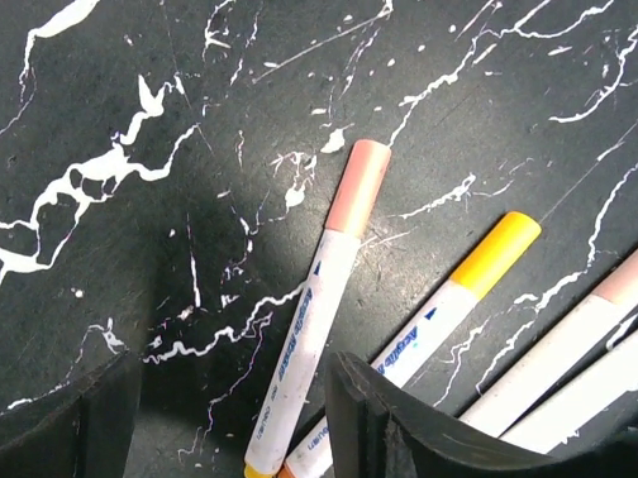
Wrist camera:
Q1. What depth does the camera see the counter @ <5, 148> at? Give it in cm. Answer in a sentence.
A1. From the lens, the counter @ <5, 148> is about 16.6 centimetres away.

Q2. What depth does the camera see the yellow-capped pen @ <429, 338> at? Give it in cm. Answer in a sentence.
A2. From the lens, the yellow-capped pen @ <429, 338> is about 16.5 centimetres away.

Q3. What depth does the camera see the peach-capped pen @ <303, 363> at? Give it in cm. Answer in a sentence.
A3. From the lens, the peach-capped pen @ <303, 363> is about 16.7 centimetres away.

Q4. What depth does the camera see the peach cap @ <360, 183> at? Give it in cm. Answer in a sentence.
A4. From the lens, the peach cap @ <360, 183> is about 15.8 centimetres away.

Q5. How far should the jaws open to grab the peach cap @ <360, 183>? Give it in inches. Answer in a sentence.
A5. A grasp on the peach cap @ <360, 183> requires a jaw opening of about 0.5 inches.

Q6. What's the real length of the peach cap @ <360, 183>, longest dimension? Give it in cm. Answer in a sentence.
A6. The longest measurement of the peach cap @ <360, 183> is around 3.0 centimetres.

